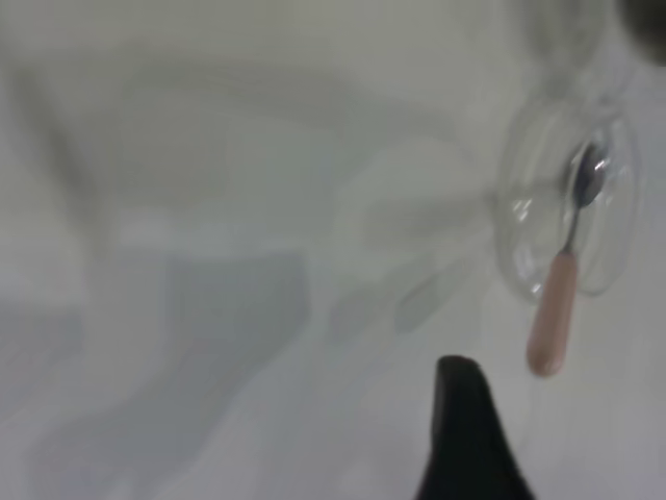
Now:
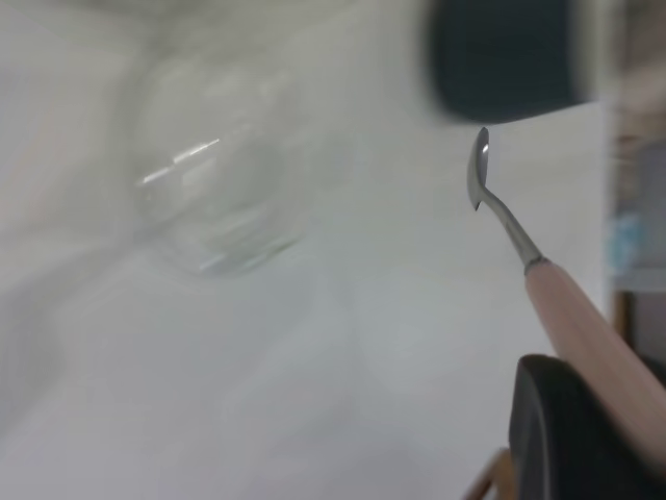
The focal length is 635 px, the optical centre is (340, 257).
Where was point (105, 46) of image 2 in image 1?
[505, 96]
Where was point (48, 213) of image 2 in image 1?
[441, 216]
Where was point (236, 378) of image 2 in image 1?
[505, 394]
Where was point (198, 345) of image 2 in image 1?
[490, 355]
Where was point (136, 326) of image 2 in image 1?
[461, 324]
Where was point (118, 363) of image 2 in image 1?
[444, 350]
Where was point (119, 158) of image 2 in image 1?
[488, 185]
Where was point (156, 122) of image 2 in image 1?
[516, 162]
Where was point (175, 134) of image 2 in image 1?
[524, 175]
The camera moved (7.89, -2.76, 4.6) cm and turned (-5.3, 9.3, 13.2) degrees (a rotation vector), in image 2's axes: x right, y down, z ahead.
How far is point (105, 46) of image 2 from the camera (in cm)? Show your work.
Same point in image 1: (505, 96)
Lens distortion: small
Without the rotation = (505, 96) rotated by (5.3, -9.3, -13.2) degrees = (355, 15)
Disparity in x = 355 - 105 = 250 px
Pixels from centre = 355 - 340 = 15 px
Depth = (focal length * move right - pixels from centre * move ahead) / disparity = (635 * 7.89 - 15 * 4.6) / 250 = (5010.15 - 69) / 250 = 4941.15 / 250 = 19.8 cm
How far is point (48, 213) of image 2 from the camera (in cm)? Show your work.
Same point in image 1: (441, 216)
Lens distortion: small
Without the rotation = (441, 216) rotated by (5.3, -9.3, -13.2) degrees = (320, 147)
Disparity in x = 320 - 48 = 272 px
Pixels from centre = 320 - 340 = -20 px
Depth = (focal length * move right - pixels from centre * move ahead) / disparity = (635 * 7.89 - (-20) * 4.6) / 272 = (5010.15 - (-92)) / 272 = 5102.15 / 272 = 18.8 cm
